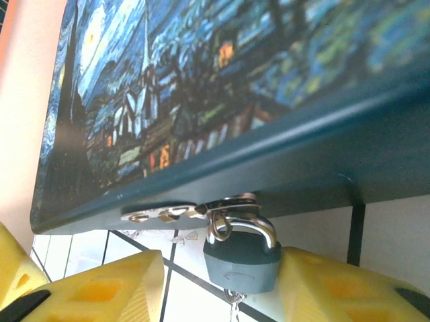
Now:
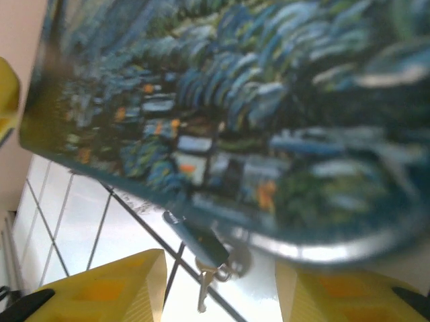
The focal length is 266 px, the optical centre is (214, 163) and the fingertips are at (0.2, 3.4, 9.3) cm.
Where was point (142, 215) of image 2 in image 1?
[137, 238]
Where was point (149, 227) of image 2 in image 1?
[145, 248]
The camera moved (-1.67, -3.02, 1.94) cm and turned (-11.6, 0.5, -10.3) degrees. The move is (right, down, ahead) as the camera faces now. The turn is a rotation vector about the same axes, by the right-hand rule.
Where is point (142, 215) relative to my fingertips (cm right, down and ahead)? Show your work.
Same point in image 1: (137, 238)
Lens distortion: small
With the camera's turn undone = (137, 238) rotated by (11.6, -0.5, 10.3) degrees = (130, 168)
Parallax in y = 168 − 215 = -47 px
Pixels from centre = 168 − 163 = 5 px
Depth = (focal length × move down − pixels from centre × move ahead) / parallax = (266 × (-3.02) − 5 × 1.94) / (-47) = (-803.32 − 9.7) / (-47) = -813.02 / (-47) = 17.3 cm
Right of the camera = (x − centre x) × depth / focal length = (142 − 214) × 17.3 / 266 = -4.7 cm
Down from the camera = (y − centre y) × depth / focal length = (215 − 163) × 17.3 / 266 = 3.4 cm
Offset = (right, down, depth) − fingertips = (-4.7, 3.4, 17.3) − (0.2, 3.4, 9.3) = (-4.9, 0.0, 8.0) cm
If I closed now, would that point be between the fingertips? no
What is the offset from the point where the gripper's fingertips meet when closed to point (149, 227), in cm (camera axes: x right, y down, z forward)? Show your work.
Same point in image 1: (145, 248)
Lens distortion: small
With the camera's turn undone = (145, 248) rotated by (11.6, -0.5, 10.3) degrees = (136, 179)
Parallax in y = 179 − 227 = -48 px
Pixels from centre = 179 − 163 = 16 px
Depth = (focal length × move down − pixels from centre × move ahead) / parallax = (266 × (-3.02) − 16 × 1.94) / (-48) = (-803.32 − 31.04) / (-48) = -834.36 / (-48) = 17.4 cm
Right of the camera = (x − centre x) × depth / focal length = (149 − 214) × 17.4 / 266 = -4.3 cm
Down from the camera = (y − centre y) × depth / focal length = (227 − 163) × 17.4 / 266 = 4.2 cm
Offset = (right, down, depth) − fingertips = (-4.3, 4.2, 17.4) − (0.2, 3.4, 9.3) = (-4.5, 0.8, 8.1) cm
If I closed now, would that point be between the fingertips? no
